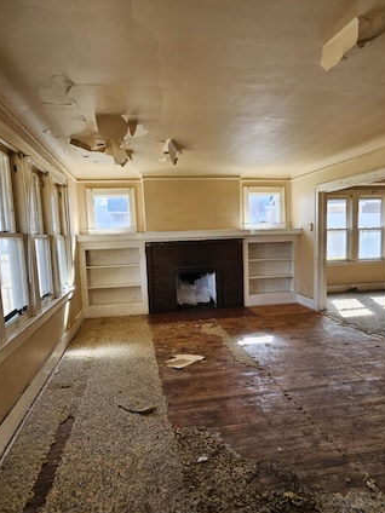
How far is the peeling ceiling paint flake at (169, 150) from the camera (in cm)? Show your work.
Endpoints: (171, 138), (171, 164)
Physical size ≈ 31.1 cm
Size in pixels = 164 - 138 = 26 px
Focal length ≈ 310 px
Depth = focal length · physical size / size in pixels = 310 · 31.1 / 26 = 370.8 cm
